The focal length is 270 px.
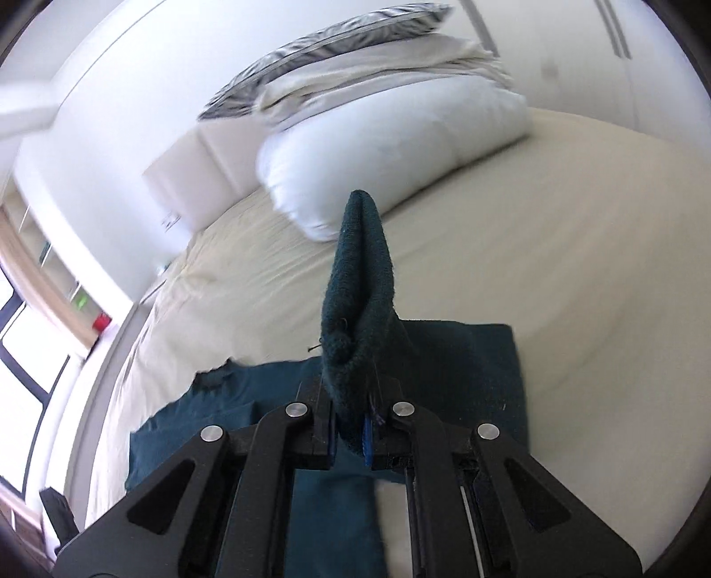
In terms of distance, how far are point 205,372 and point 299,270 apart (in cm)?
26.0

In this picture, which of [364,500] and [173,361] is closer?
[364,500]

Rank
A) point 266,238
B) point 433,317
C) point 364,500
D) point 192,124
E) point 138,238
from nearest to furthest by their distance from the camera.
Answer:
point 364,500 → point 433,317 → point 266,238 → point 192,124 → point 138,238

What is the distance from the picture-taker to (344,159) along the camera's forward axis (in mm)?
380

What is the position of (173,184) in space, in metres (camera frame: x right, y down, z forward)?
(-1.108, -0.644, 1.429)

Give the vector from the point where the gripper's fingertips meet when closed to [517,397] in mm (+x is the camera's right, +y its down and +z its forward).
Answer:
(130, 49, 37)

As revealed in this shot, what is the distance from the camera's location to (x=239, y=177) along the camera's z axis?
1.476 m

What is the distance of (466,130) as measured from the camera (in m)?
0.372

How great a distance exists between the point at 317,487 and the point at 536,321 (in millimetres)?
256

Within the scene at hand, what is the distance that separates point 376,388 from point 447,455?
0.120 feet

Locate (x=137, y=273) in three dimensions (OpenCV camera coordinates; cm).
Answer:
(-166.6, -9.0, 173.4)

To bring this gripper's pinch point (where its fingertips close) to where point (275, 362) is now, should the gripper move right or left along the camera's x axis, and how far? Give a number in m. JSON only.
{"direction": "left", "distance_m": 0.095}

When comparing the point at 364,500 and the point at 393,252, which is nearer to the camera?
the point at 364,500

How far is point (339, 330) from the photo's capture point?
8.9 centimetres

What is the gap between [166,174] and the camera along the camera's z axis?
1394 millimetres

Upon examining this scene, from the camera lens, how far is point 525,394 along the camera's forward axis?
0.587 ft

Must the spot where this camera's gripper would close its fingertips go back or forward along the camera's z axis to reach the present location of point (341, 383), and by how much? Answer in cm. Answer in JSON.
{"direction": "back", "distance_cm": 4.8}

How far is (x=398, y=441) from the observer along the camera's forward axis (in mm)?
68

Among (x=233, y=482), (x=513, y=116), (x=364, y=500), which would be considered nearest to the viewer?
(x=233, y=482)

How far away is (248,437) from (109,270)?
2265mm

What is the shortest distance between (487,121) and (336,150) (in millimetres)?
272

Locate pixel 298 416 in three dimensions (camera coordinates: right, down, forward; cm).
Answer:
(-1.4, 3.9, 7.4)

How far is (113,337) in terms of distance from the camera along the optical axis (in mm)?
1316

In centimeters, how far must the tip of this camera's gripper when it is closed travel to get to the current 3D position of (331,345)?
4.7

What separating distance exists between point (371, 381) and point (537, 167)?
0.507 metres

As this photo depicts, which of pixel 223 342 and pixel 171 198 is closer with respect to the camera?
pixel 223 342

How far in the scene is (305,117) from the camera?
0.407 meters
